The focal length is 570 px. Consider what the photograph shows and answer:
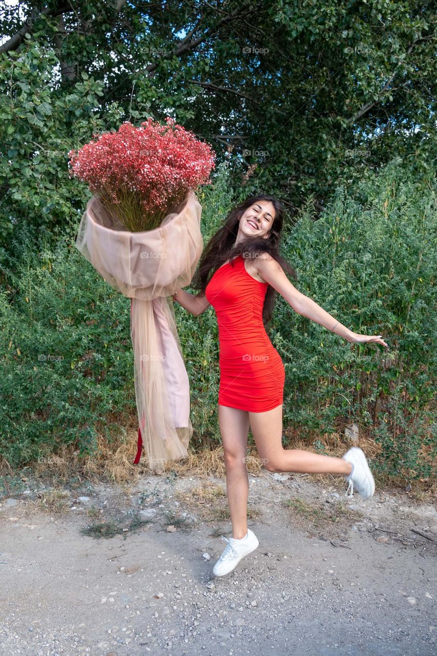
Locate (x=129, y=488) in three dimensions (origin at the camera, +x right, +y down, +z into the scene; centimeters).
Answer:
(-71, 126, 447)

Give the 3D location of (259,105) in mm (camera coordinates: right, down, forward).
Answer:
(608, -3314, 8453)

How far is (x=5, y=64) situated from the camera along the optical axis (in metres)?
5.28

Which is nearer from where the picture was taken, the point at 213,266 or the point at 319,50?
the point at 213,266

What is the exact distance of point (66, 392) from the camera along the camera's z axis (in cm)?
442

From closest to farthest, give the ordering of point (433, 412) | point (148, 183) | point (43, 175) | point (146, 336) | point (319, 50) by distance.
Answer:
point (148, 183)
point (146, 336)
point (433, 412)
point (43, 175)
point (319, 50)

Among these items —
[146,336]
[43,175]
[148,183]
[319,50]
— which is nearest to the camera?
[148,183]

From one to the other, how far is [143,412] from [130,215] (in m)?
1.12

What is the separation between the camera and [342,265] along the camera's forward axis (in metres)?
4.66

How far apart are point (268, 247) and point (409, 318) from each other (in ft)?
6.52

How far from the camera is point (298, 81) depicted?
782cm

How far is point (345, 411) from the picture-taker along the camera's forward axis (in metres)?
4.88

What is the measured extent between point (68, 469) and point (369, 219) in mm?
3345

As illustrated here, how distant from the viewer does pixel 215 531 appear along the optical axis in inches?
153

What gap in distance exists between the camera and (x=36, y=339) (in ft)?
14.8

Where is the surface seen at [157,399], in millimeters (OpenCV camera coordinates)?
(-343, 400, 3172)

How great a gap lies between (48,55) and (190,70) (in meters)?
2.38

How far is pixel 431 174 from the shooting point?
6754 mm

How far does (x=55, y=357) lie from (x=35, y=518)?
1.23 meters

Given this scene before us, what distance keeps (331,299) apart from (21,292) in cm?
299

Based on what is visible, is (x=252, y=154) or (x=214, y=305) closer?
(x=214, y=305)

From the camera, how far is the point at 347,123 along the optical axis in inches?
288

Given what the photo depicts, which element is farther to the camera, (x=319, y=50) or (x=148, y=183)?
(x=319, y=50)
